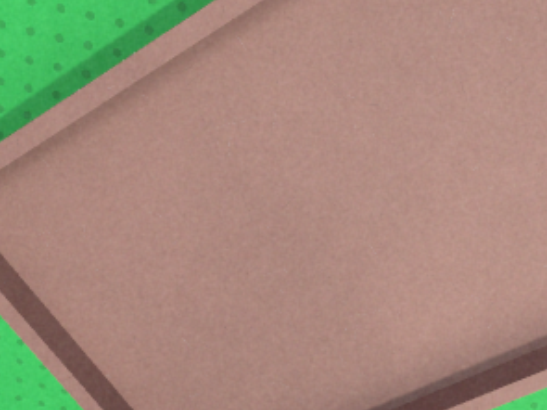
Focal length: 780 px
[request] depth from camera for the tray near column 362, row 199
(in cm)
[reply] Roughly 28.2 centimeters
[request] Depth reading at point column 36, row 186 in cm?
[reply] Roughly 30.2 centimeters
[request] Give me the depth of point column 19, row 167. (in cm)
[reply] Roughly 30.0 centimeters
